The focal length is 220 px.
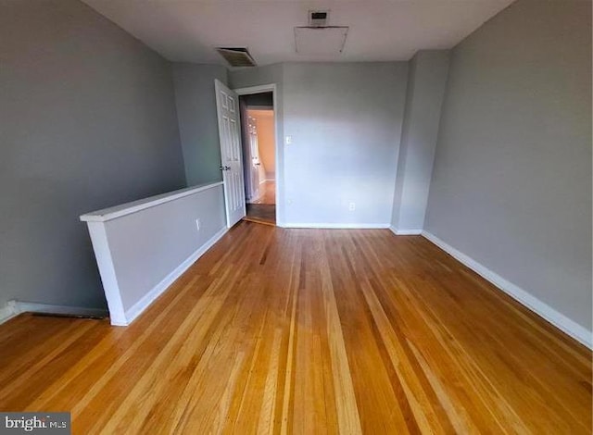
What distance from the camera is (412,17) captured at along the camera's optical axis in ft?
6.63

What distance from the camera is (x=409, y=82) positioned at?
3.01 m

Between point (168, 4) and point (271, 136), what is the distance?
22.6 feet

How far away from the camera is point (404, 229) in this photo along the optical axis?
3.28 meters

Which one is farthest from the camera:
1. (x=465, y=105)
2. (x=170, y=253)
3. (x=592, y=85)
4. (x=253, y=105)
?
(x=253, y=105)

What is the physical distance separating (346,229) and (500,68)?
237 centimetres

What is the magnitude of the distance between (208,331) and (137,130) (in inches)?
95.3

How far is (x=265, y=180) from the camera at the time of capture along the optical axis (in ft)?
29.6

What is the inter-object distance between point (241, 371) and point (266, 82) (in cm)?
347

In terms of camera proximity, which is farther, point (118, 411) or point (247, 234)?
point (247, 234)

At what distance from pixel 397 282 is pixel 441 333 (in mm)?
616

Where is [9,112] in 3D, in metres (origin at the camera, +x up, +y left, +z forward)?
(0.69, 1.87, 1.47)

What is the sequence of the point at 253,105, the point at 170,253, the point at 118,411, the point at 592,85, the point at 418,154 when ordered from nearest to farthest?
the point at 118,411
the point at 592,85
the point at 170,253
the point at 418,154
the point at 253,105

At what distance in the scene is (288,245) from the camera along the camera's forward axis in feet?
9.50

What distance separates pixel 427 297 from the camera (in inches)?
71.9

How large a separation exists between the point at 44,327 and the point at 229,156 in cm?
259

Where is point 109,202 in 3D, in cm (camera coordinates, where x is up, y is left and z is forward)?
(15, 185, 223)

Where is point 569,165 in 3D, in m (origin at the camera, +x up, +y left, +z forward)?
(0.34, -1.78, 1.46)

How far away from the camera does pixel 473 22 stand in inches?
83.5

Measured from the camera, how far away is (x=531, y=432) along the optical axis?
0.93 meters

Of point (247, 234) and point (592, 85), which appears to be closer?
point (592, 85)

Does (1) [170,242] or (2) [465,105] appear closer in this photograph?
(1) [170,242]

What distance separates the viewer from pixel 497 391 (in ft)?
3.59
